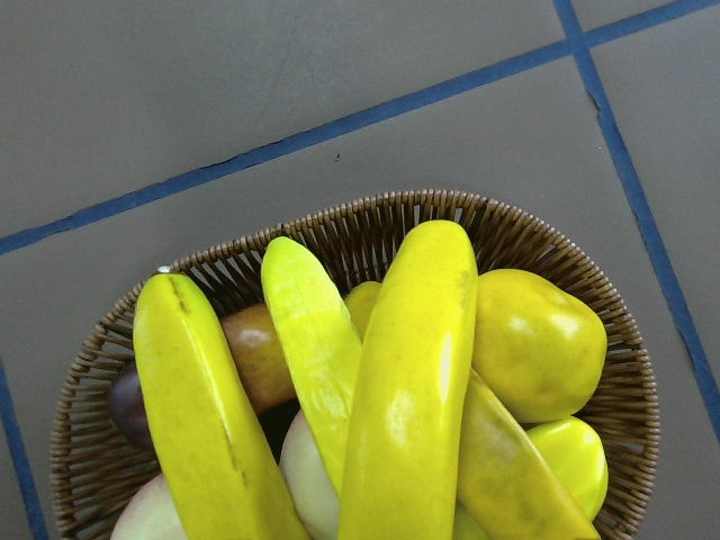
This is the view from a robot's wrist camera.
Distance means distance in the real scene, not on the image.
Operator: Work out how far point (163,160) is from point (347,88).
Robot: 12.2 cm
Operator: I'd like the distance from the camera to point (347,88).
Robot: 31.8 cm
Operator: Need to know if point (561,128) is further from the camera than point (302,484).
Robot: yes
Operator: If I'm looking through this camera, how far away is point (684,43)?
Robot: 30.7 cm
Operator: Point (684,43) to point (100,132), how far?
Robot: 35.9 cm
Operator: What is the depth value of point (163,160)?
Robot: 32.2 cm
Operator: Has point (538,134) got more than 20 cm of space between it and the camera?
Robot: yes
